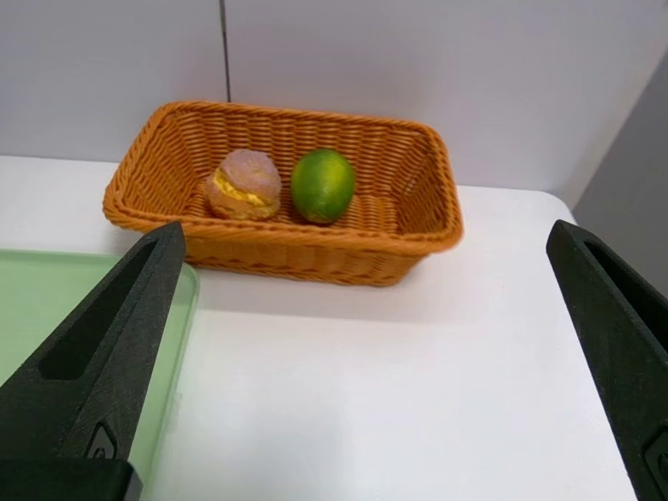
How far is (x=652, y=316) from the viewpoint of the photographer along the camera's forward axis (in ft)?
0.289

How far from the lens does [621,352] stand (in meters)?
0.087

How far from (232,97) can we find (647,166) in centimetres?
51.7

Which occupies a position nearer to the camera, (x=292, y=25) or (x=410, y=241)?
(x=410, y=241)

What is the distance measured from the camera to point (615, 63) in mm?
476

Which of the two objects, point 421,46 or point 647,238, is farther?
point 647,238

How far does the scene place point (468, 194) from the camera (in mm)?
572

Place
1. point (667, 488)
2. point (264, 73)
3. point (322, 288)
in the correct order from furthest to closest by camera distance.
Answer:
point (264, 73) → point (322, 288) → point (667, 488)

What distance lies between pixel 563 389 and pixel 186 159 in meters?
0.423

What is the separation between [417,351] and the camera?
403 mm

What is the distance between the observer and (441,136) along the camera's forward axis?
0.532 m

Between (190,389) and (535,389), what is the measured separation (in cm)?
27.6

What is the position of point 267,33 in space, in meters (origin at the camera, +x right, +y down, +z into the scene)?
(-0.064, -0.207, 0.452)

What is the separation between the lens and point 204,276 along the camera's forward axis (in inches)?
17.37

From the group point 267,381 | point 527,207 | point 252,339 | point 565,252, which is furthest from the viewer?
point 527,207

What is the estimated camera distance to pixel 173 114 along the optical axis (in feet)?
1.585

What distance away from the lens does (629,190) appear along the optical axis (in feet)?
2.060

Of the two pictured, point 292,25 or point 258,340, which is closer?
point 258,340

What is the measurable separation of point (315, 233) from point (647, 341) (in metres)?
0.294

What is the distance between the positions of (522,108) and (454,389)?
0.312m

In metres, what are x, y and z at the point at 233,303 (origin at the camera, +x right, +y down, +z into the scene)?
(-0.090, 0.047, 0.422)

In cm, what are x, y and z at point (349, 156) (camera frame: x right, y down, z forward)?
(1.6, -10.2, 51.6)

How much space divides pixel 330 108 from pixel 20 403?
475 millimetres
